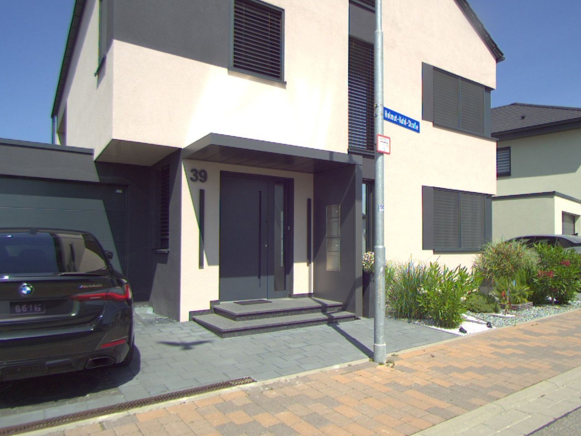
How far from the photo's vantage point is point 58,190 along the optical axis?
26.0 ft

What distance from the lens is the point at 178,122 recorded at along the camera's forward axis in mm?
6908

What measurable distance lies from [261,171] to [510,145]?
15.1 metres

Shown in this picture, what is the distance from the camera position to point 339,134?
864 centimetres

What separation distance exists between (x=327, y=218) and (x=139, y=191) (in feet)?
12.2

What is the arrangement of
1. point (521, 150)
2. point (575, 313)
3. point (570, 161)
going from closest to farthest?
point (575, 313) < point (570, 161) < point (521, 150)

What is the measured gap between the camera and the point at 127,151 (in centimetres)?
754

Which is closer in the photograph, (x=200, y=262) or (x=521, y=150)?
(x=200, y=262)

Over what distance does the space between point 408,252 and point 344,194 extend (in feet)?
10.3

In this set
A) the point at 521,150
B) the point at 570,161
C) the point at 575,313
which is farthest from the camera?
the point at 521,150

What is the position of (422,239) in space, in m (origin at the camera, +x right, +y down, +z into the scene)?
(3.16, 0.50, 9.85)

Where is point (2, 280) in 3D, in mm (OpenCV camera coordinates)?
(-2188, 460, 3323)

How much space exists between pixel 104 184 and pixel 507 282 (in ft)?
27.5

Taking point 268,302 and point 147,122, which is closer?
point 147,122

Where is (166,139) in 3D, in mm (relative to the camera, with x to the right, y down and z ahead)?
(-1944, -1174, 6775)

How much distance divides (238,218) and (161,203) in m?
1.67

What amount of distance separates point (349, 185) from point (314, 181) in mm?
1052

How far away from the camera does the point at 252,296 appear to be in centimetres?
763

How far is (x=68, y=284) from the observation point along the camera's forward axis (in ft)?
11.9

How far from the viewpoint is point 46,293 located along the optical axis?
3592mm

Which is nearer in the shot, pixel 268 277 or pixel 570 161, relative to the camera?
pixel 268 277

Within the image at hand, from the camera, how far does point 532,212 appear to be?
14192 mm

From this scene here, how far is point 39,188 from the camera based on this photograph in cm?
780
